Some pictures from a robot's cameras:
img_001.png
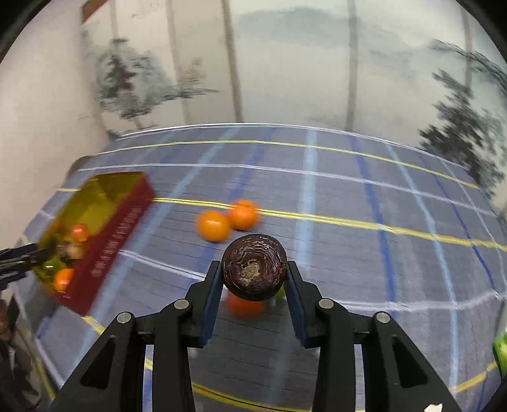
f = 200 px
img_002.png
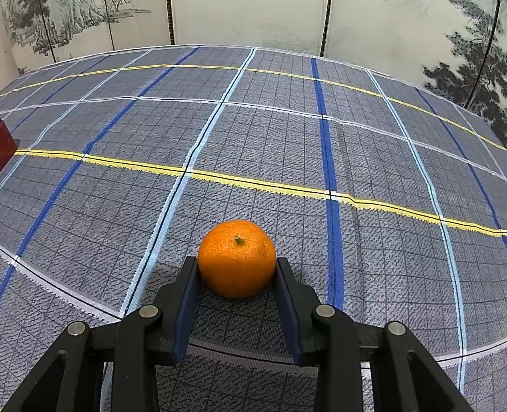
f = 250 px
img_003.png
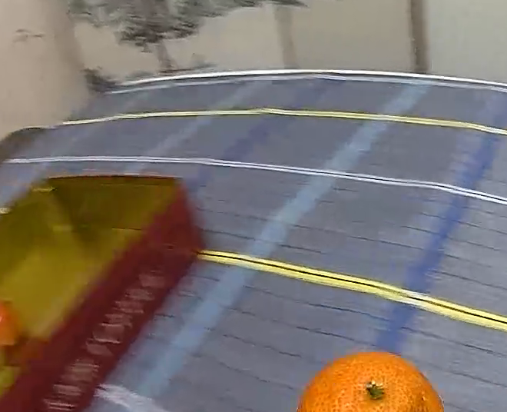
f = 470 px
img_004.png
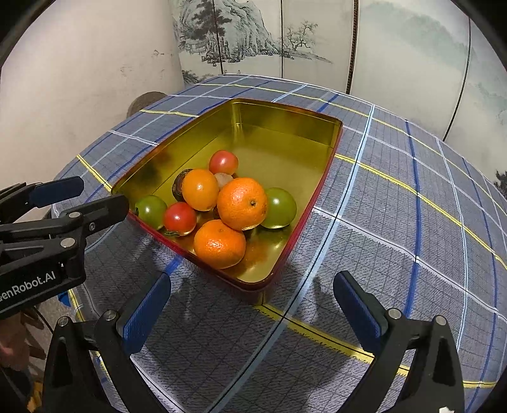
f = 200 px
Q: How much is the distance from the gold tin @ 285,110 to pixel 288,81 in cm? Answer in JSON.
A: {"estimate_cm": 37.6}
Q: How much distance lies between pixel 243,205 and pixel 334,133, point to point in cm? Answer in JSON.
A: {"estimate_cm": 18.5}
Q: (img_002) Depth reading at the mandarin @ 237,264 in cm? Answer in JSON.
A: {"estimate_cm": 10.2}
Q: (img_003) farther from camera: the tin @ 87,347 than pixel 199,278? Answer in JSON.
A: {"estimate": false}
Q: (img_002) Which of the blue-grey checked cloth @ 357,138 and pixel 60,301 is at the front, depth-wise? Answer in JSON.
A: {"estimate": "pixel 60,301"}
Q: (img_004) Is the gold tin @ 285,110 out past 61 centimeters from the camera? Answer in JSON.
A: {"estimate": false}
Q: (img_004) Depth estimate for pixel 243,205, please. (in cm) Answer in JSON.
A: {"estimate_cm": 13.0}
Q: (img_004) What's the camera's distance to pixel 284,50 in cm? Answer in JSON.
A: {"estimate_cm": 80.6}
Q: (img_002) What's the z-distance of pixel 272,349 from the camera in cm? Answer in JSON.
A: {"estimate_cm": 10.3}
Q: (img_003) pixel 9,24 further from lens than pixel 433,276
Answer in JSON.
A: {"estimate": true}
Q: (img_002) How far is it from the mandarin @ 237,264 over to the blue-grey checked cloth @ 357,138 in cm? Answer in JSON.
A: {"estimate_cm": 17.7}
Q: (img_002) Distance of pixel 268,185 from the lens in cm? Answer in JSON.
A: {"estimate_cm": 16.7}
